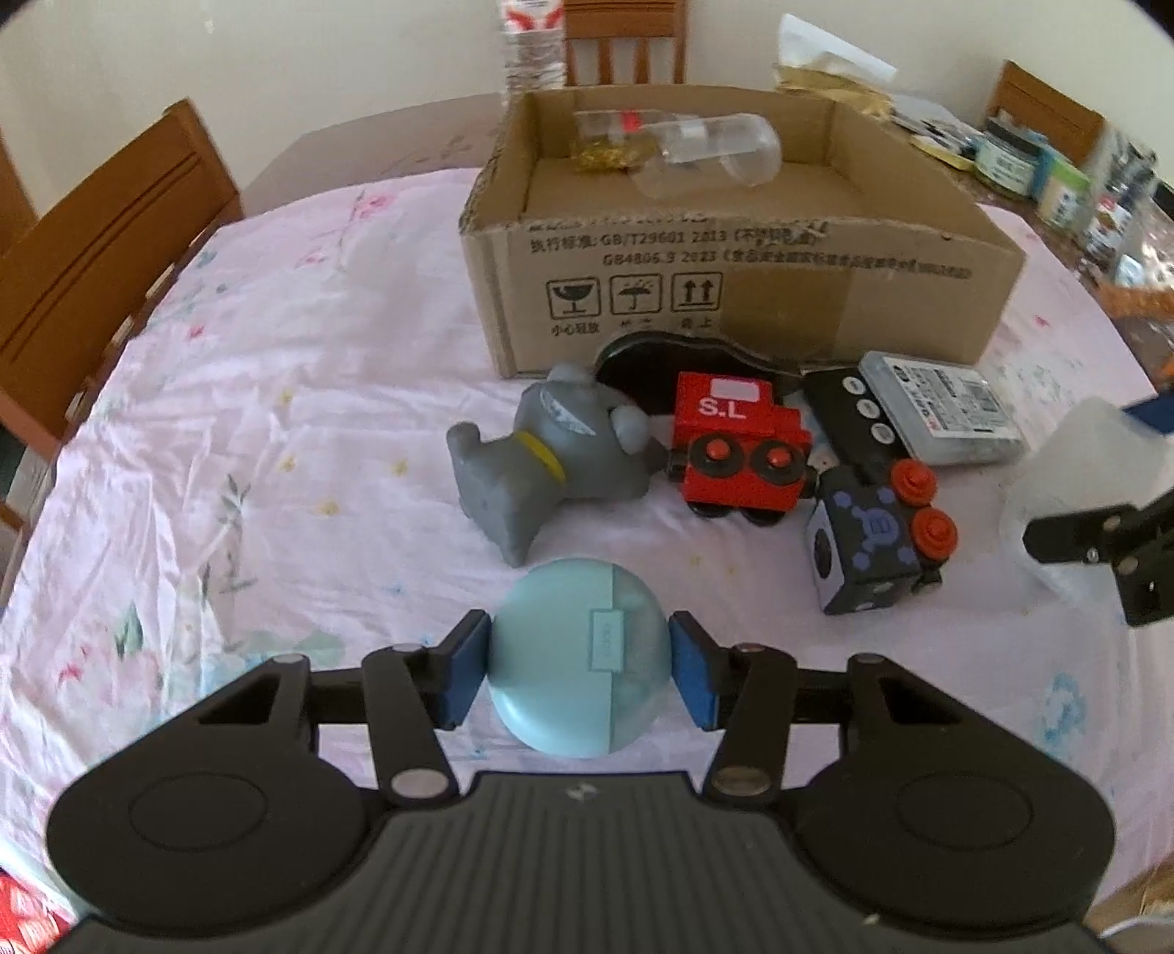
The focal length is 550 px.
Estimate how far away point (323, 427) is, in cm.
22.5
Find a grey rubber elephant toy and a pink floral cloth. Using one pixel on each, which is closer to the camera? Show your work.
Grey rubber elephant toy: pixel (544, 463), depth ≈ 17.2 cm
Pink floral cloth: pixel (257, 441), depth ≈ 22.3 cm
Depths: 17.2 < 22.3
Closer to the camera: grey rubber elephant toy
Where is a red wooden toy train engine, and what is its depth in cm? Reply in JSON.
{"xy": [742, 456], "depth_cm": 17.7}
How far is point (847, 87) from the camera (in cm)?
40.0
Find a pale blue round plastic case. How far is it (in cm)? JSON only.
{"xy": [580, 654], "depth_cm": 13.4}
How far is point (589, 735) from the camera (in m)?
0.13
